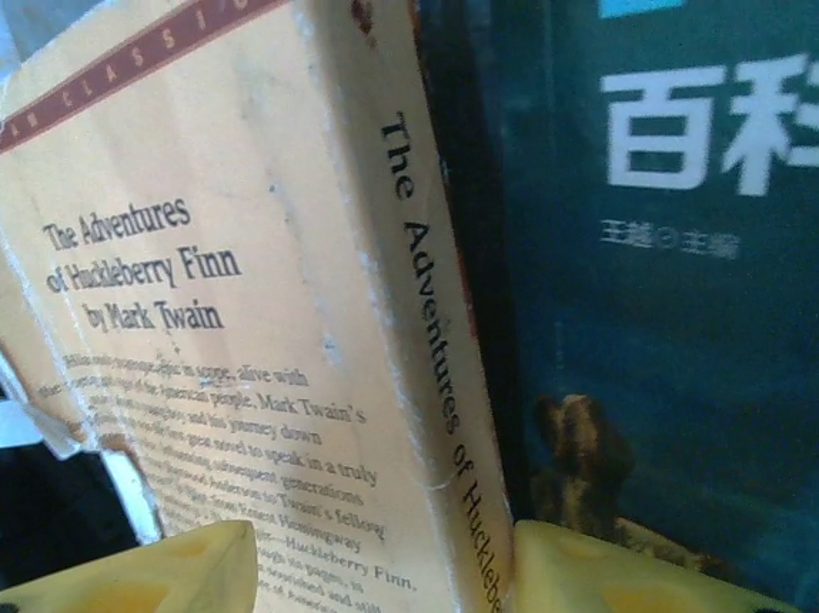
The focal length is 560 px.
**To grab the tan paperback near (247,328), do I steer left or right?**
Left.

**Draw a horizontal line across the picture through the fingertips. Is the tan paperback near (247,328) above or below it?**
Above.

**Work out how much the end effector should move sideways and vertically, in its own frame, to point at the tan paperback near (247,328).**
Left by 2.0 cm, up by 3.7 cm.

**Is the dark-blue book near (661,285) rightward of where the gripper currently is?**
Yes.

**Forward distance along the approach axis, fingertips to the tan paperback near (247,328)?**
0.7 cm.

